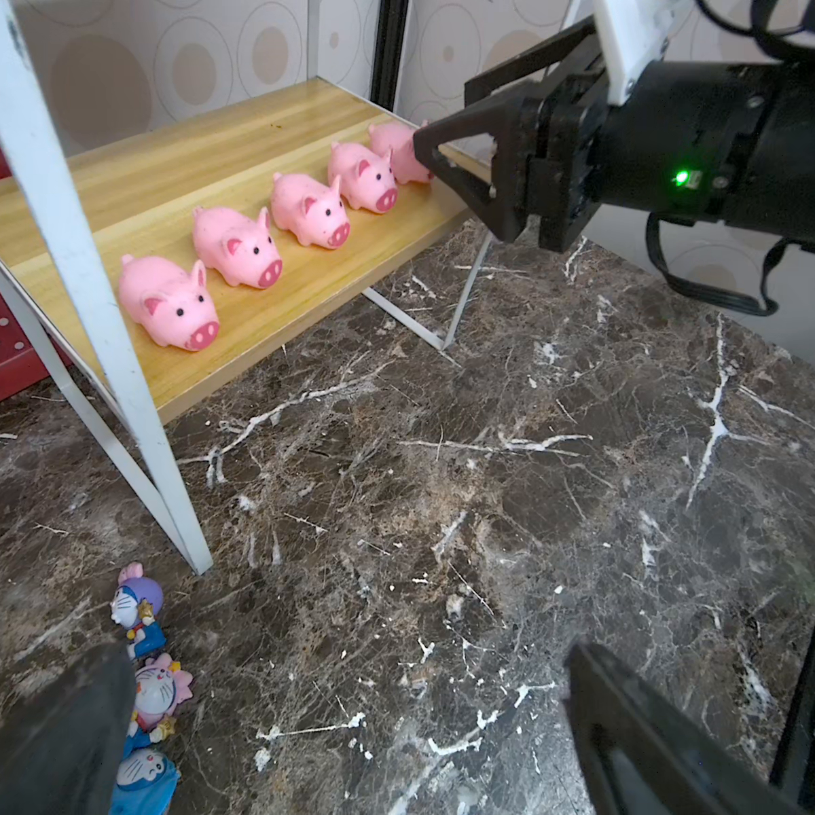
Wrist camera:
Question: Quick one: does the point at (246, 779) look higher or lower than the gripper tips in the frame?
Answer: The point at (246, 779) is lower in the frame.

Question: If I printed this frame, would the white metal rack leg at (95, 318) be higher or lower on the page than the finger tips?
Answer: In the frame, the white metal rack leg at (95, 318) appears higher than the finger tips.

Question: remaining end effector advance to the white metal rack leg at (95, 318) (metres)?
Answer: 0.075m in the pointing direction.

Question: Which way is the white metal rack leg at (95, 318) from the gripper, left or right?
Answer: Easy: left.

